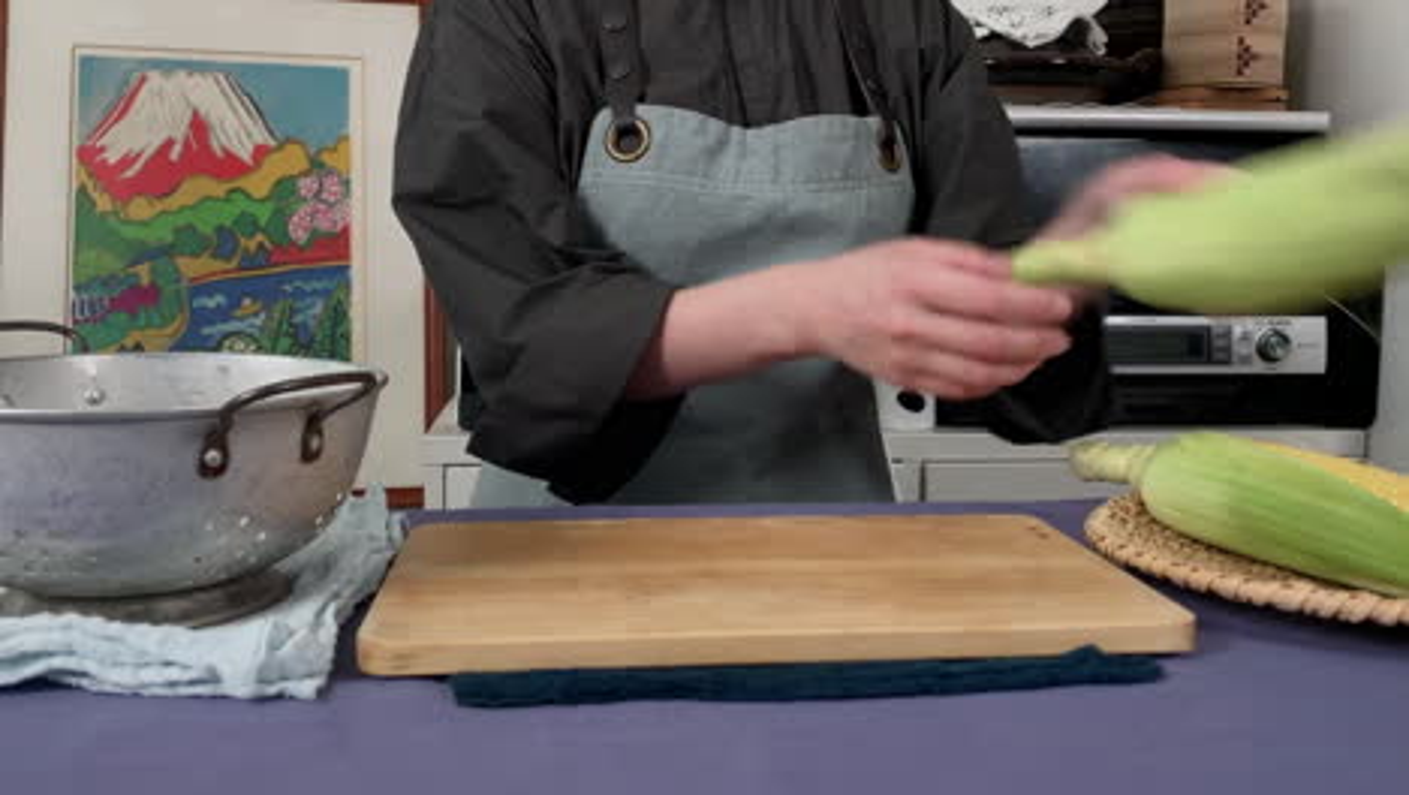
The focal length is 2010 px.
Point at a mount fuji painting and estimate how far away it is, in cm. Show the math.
Pixel: (212, 206)
Edges: (152, 55), (269, 350)
Size in the image = √((269 - 152)² + (350 - 55)²) = 317 px
True size ≈ 28.7 cm
Distance = focal length · true size / size in the image = 2010 · 28.7 / 317 = 182.0 cm
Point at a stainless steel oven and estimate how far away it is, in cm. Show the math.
Pixel: (1193, 344)
Edges: (1019, 109), (1362, 429)
Size in the image = √((1362 - 1019)² + (429 - 109)²) = 469 px
True size ≈ 40.0 cm
Distance = focal length · true size / size in the image = 2010 · 40.0 / 469 = 171.4 cm
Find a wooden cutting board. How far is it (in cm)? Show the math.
Pixel: (751, 594)
Edges: (371, 606), (1178, 606)
Size in the image = 1178 - 371 = 807 px
True size ≈ 38.5 cm
Distance = focal length · true size / size in the image = 2010 · 38.5 / 807 = 95.9 cm
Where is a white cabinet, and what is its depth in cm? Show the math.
Pixel: (910, 462)
Edges: (423, 471), (1362, 453)
Size in the image = √((1362 - 423)² + (471 - 453)²) = 939 px
True size ≈ 78.5 cm
Distance = focal length · true size / size in the image = 2010 · 78.5 / 939 = 168.0 cm
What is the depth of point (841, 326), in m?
1.010
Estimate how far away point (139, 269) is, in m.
1.799
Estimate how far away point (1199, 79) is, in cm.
174.7
